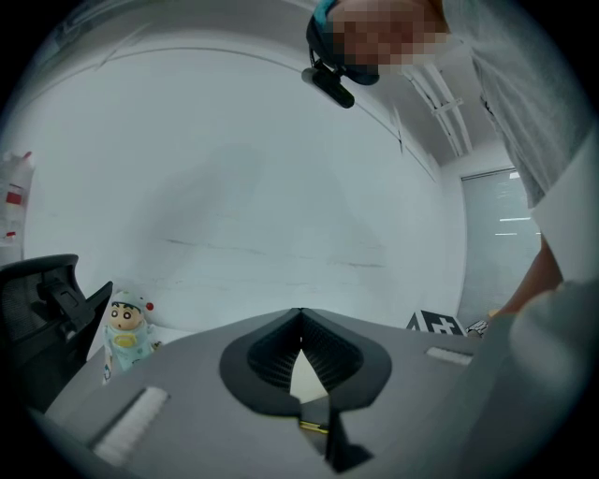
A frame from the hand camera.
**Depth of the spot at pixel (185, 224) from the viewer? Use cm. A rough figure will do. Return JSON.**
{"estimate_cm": 38}

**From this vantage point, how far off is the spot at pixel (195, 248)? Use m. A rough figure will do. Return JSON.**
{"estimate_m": 0.40}

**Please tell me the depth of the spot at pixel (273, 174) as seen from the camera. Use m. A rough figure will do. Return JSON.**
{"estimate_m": 0.49}

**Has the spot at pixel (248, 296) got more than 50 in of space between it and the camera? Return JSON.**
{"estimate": false}

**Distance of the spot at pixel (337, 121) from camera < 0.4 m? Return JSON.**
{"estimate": false}

